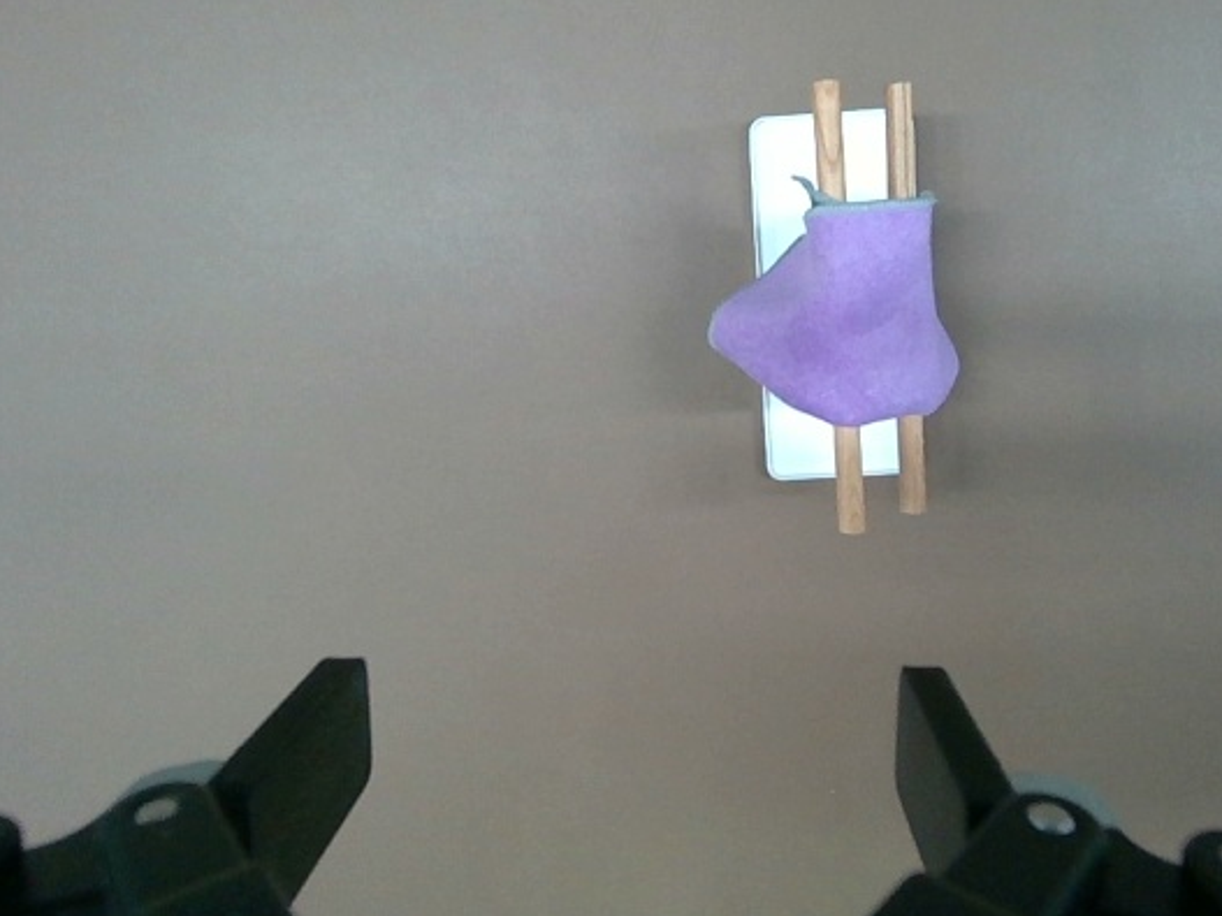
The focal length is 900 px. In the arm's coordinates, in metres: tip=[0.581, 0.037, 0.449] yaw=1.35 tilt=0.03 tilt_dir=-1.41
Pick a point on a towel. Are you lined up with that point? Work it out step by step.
Towel: at (838, 332)
Where the gripper would land: (700, 400)
Offset right in the picture ≈ 0.075 m
Offset up in the picture ≈ 0.053 m
Picture right, in the arm's axes = (cos(yaw), sin(yaw)) = (cos(1.35), sin(1.35)) = (0.219, 0.976)
Picture up, in the arm's axes = (-sin(yaw), cos(yaw)) = (-0.976, 0.219)
Move = offset right × picture right + offset up × picture up = 0.075 × (0.219, 0.976) + 0.053 × (-0.976, 0.219) = (-0.035, 0.085) m
Target = tip + move = (0.581, 0.037) + (-0.035, 0.085) = (0.546, 0.122) m
Length of the move = √((-0.035)² + 0.085²) = 0.092 m
Lined up (within 0.02 m)? 0.092 ≥ 0.02, so no
